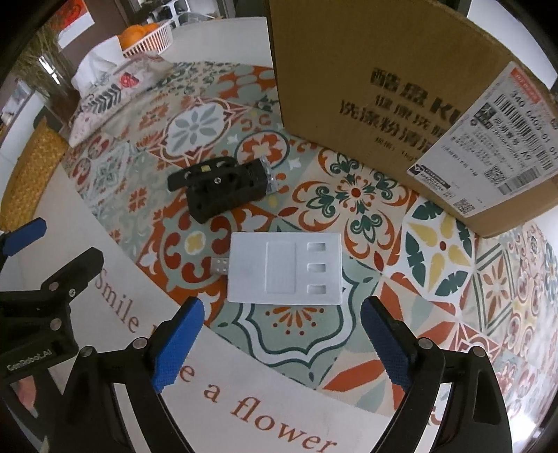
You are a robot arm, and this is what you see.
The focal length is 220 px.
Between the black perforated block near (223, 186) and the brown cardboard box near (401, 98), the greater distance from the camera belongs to the black perforated block.
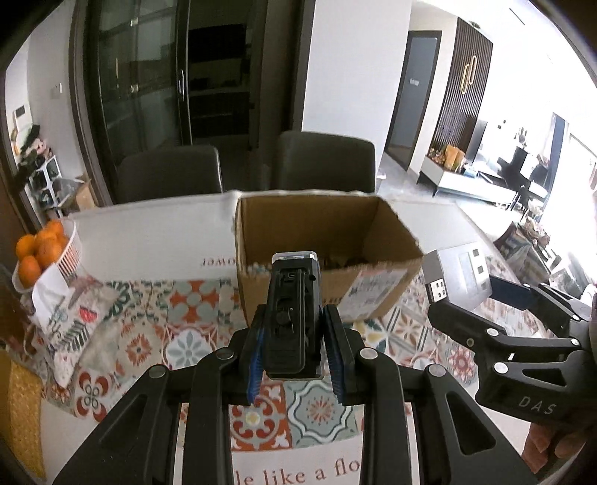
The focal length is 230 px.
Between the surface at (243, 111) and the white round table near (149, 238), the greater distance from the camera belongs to the surface at (243, 111).
